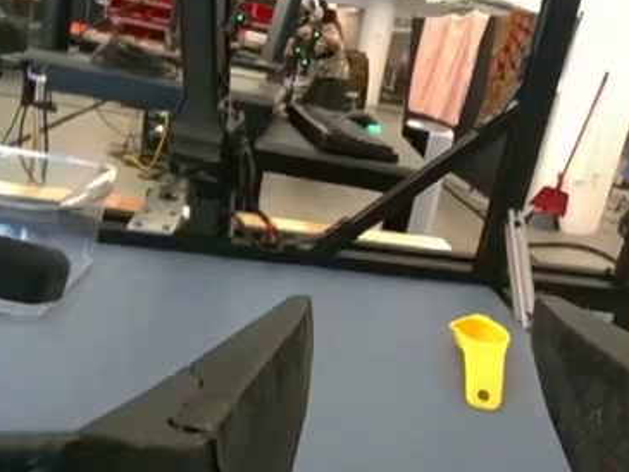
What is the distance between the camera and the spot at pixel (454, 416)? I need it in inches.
17 in.

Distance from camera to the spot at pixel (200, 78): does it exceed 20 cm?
Yes.

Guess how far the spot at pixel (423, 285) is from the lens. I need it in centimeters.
69 cm.

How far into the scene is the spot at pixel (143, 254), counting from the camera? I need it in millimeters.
637 mm.

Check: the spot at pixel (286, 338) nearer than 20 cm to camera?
Yes.

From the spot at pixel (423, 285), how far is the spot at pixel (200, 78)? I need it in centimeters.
35 cm.

